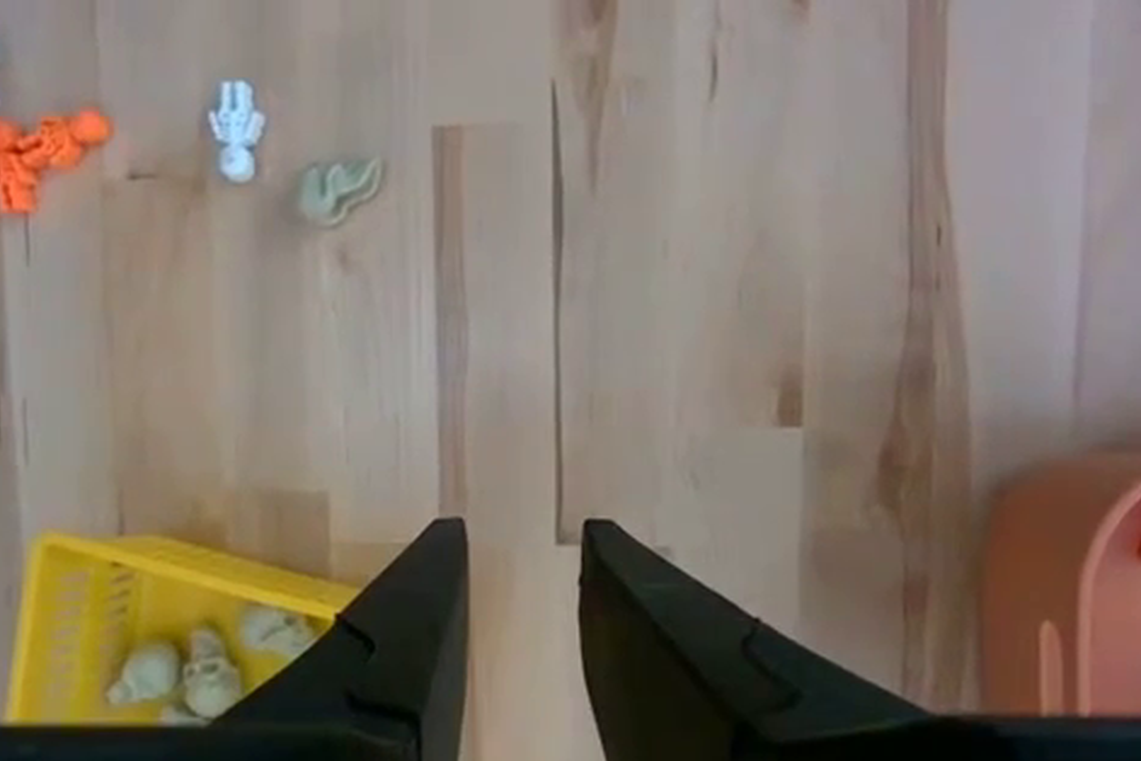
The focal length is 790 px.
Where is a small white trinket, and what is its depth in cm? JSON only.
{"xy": [233, 119], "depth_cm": 28.8}
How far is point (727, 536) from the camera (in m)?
0.285
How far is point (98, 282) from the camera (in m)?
0.312
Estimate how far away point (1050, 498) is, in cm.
23.5
